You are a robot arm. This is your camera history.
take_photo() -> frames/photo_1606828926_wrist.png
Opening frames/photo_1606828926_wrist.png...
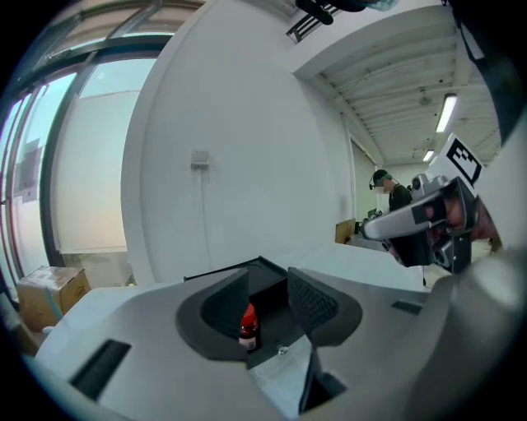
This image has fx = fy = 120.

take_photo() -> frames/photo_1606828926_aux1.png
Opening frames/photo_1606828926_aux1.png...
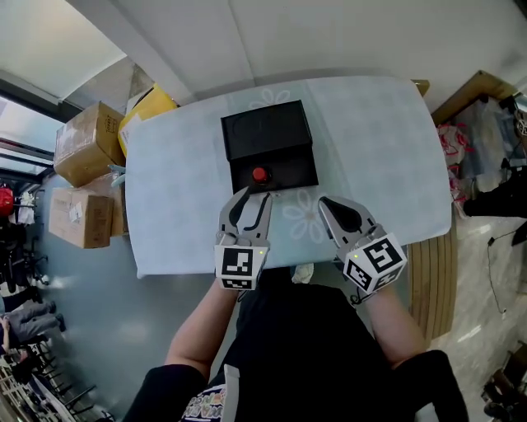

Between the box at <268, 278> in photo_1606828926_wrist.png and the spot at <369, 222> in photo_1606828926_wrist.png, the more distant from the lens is the box at <268, 278> in photo_1606828926_wrist.png.
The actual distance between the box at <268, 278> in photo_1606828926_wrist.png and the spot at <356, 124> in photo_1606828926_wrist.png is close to 310.2 cm.
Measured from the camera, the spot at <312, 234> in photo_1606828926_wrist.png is 106.5 cm away.
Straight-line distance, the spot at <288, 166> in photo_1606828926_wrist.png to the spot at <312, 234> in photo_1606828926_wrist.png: 62.7 cm.
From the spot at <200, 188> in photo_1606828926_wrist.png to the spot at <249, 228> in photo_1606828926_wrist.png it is 34.5 cm.
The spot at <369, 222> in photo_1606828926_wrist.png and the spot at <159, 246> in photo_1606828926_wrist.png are 69.7 cm apart.
